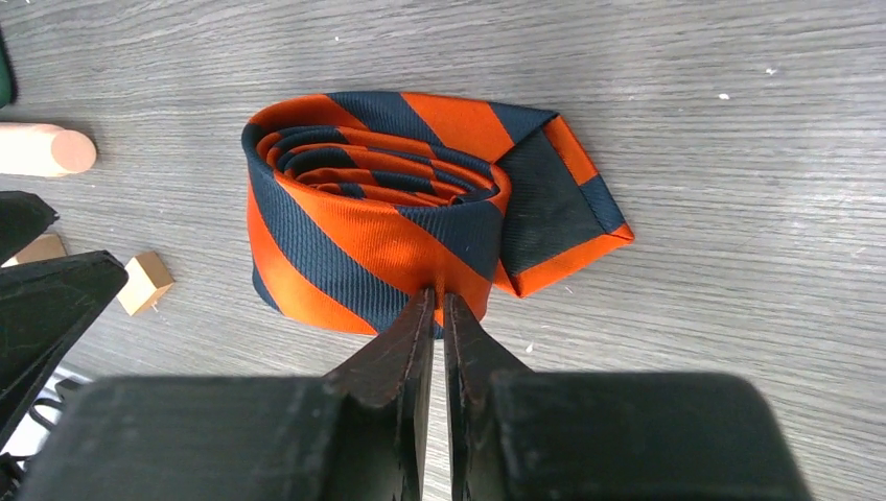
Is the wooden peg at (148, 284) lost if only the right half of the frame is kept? yes
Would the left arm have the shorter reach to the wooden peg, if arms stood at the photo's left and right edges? yes
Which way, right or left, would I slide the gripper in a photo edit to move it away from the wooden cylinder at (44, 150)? right
